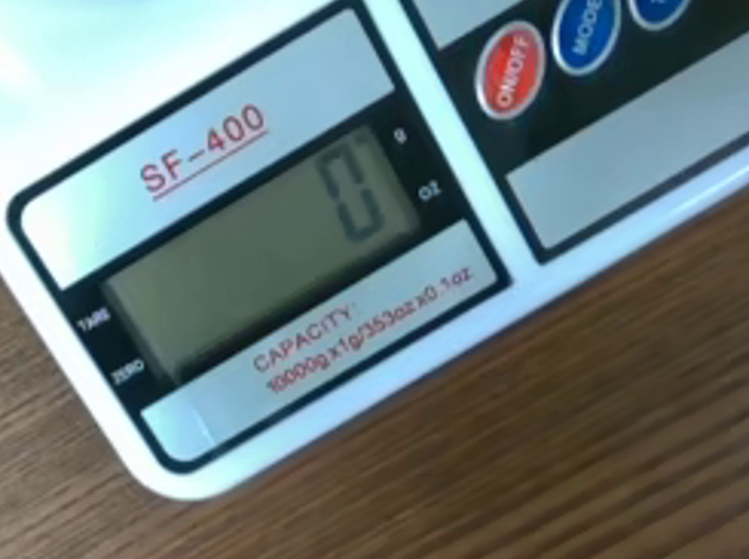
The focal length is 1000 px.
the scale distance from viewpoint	162 mm.
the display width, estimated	19 mm.
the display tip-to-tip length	51 mm.
